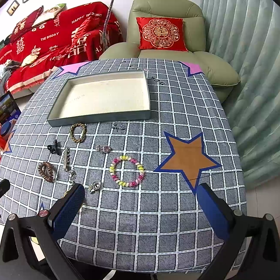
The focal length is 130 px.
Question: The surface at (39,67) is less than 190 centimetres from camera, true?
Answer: yes

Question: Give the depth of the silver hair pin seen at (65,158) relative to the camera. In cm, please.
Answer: 27.9 centimetres

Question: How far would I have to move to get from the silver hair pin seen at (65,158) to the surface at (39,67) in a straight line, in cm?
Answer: 127.6 centimetres

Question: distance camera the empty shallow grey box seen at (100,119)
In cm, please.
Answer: 33.0 centimetres

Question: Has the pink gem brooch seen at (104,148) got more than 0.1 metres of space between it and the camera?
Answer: yes

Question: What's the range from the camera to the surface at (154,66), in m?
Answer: 0.509 metres

